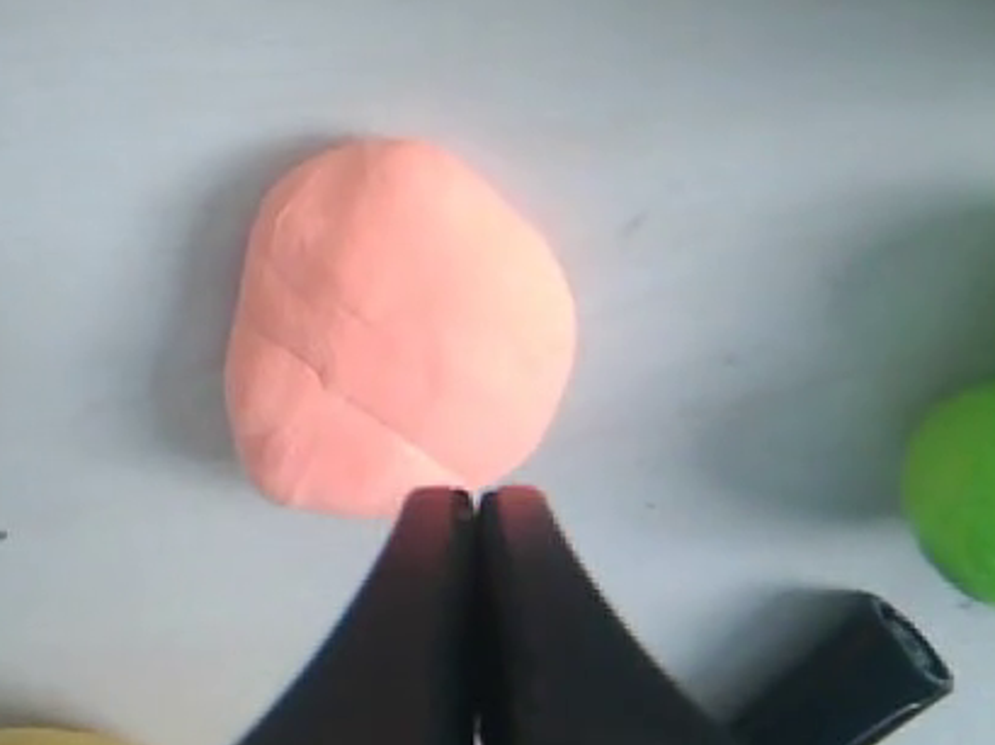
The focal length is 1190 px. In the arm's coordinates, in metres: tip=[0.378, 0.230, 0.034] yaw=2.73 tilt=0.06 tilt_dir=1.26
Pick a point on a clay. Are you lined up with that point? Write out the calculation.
Clay: pixel (401, 357)
Where the gripper would land: (471, 368)
Gap right in the image ≈ -0.009 m
Gap up in the image ≈ 0.001 m
Image right, in the arm's axes = (cos(yaw), sin(yaw)) = (cos(2.73), sin(2.73)) = (-0.916, 0.400)
Image up, in the arm's axes = (-sin(yaw), cos(yaw)) = (-0.400, -0.916)
Move = gap right × image right + gap up × image up = -0.009 × (-0.916, 0.400) + 0.001 × (-0.400, -0.916) = (0.008, -0.005) m
Goal = tip + move = (0.378, 0.230) + (0.008, -0.005) = (0.386, 0.225) m
Distance to move = √(0.008² + (-0.005)²) = 0.009 m
Lined up (within 0.02 m)? 0.009 < 0.02, so yes
